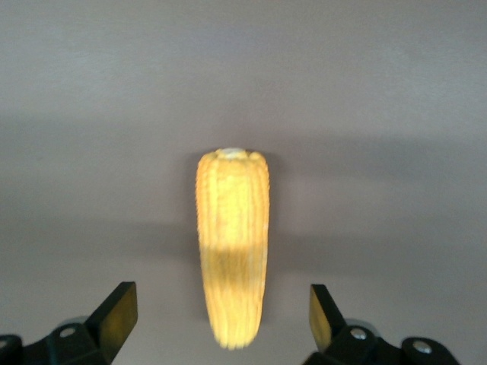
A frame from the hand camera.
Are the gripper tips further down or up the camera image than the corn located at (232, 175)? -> down
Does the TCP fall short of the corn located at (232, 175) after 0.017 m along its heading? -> yes
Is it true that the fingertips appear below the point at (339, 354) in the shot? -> no
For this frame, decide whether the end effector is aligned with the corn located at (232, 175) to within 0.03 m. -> no
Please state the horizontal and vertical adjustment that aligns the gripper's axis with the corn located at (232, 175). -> right 0.003 m and up 0.062 m
